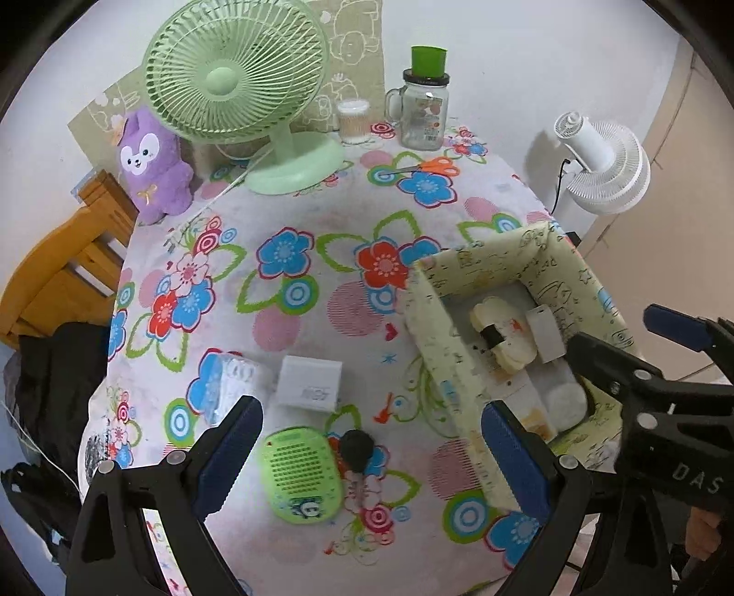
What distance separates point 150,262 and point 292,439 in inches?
14.69

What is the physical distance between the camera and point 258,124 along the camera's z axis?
25.4 cm

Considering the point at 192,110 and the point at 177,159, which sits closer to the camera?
the point at 192,110

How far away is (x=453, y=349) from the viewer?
0.567 ft

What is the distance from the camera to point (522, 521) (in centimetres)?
19.2

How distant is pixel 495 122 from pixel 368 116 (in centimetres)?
36.4

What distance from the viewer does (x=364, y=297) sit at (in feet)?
0.989

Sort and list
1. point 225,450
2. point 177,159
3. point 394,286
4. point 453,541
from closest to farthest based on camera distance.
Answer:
point 225,450 → point 453,541 → point 394,286 → point 177,159

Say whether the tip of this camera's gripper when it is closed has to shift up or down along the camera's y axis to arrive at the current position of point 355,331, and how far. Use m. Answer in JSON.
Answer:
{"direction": "up", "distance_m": 0.023}

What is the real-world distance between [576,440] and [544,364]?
0.091 m

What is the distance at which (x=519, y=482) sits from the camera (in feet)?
0.238

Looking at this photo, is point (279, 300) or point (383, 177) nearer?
point (279, 300)

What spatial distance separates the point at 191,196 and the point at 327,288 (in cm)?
34.6

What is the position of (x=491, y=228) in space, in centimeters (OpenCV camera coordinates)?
(16.1, -12.2, 33.6)

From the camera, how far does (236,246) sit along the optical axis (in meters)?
0.345

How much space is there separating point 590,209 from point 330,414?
0.769 m

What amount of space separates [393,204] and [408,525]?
375 millimetres

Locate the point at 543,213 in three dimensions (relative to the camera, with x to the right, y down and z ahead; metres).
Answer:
(0.266, -0.163, 0.350)

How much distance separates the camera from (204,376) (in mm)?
271

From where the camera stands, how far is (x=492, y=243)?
0.678 ft

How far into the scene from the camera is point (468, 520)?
0.201 metres

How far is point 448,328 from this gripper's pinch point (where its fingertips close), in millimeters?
75

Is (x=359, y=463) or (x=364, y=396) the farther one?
(x=364, y=396)

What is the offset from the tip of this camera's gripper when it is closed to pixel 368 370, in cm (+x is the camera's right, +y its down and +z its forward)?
(-0.2, 1.3, 13.8)

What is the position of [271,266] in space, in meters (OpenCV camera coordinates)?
(-0.120, -0.066, 0.326)

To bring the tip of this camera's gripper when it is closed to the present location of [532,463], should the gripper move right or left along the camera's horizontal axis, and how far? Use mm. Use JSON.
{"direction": "right", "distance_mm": 50}

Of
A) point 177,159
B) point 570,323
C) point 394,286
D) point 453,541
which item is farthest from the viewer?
point 177,159
